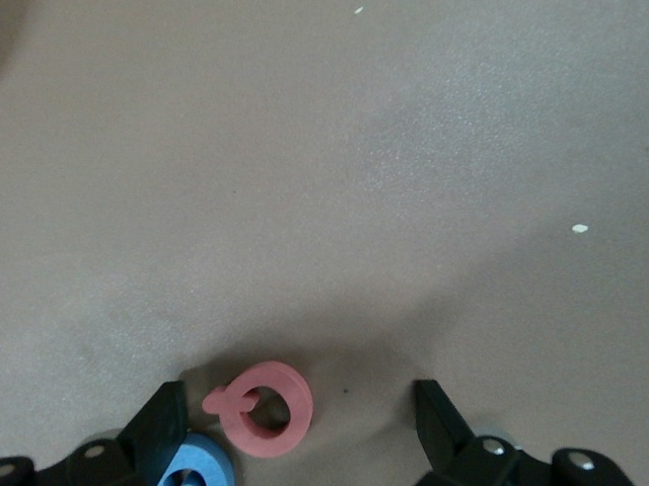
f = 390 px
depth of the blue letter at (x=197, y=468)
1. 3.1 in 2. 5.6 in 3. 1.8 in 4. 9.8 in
2
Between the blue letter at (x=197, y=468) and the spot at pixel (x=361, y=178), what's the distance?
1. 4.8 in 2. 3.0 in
1
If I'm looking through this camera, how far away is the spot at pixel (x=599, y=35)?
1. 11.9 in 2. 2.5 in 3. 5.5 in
3
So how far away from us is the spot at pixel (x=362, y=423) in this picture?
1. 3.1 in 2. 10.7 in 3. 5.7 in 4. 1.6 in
3
